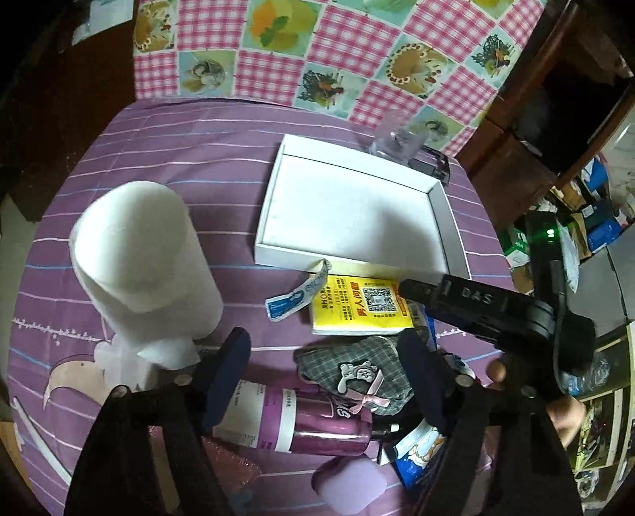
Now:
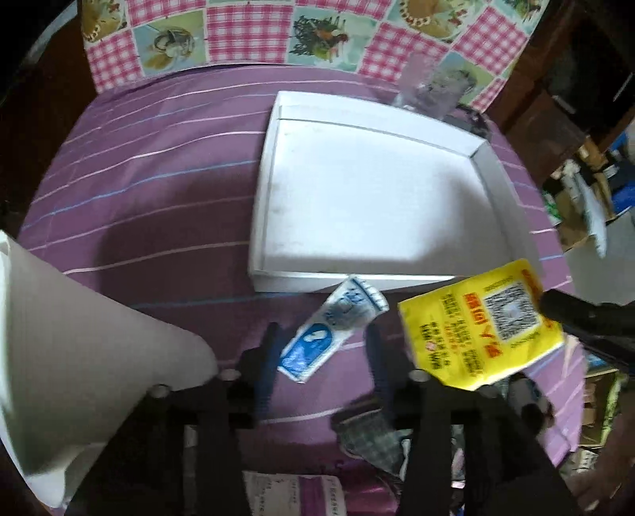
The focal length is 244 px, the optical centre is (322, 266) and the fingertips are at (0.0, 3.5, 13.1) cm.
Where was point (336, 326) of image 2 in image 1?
[308, 291]
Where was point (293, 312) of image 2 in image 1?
[284, 280]
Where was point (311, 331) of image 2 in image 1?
[294, 293]
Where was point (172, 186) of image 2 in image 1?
[201, 190]
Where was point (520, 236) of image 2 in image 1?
[455, 253]
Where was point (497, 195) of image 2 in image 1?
[442, 222]
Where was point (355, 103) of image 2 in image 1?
[338, 149]
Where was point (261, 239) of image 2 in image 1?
[262, 232]
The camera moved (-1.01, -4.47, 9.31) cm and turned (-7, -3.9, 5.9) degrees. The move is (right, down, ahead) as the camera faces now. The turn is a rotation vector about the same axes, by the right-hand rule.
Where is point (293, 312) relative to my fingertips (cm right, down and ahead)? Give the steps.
Match in image 1: (284, 280)
Lens distortion: small
With the camera's turn undone = (284, 280) rotated by (7, 3.9, -5.9) degrees = (301, 253)
Shift in y = 253 - 312 = -59 px
Pixels from centre = 253 - 266 = -13 px
Depth = (focal length * move down - pixels from centre * move ahead) / shift = (244 * (-4.47) - (-13) * 9.31) / (-59) = (-1090.68 - (-121.03)) / (-59) = -969.65 / (-59) = 16.4 cm
Right of the camera = (x - centre x) * depth / focal length = (293 - 322) * 16.4 / 244 = -1.9 cm
Down from the camera = (y - centre y) * depth / focal length = (312 - 266) * 16.4 / 244 = 3.1 cm
Offset = (right, down, depth) - fingertips = (-1.9, 3.1, 16.4) - (0.0, 3.5, 13.1) = (-1.9, -0.4, 3.3) cm
Between the fingers? no
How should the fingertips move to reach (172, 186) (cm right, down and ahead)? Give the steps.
Match in image 1: (201, 190)
Lens distortion: too large to triangulate
Estimated depth: about 18.3 cm
Right of the camera: about -13.8 cm
Down from the camera: about -7.3 cm
Offset = (right, down, depth) - fingertips = (-13.8, -7.3, 18.3) - (0.0, 3.5, 13.1) = (-13.8, -10.8, 5.2) cm
Between the fingers? no
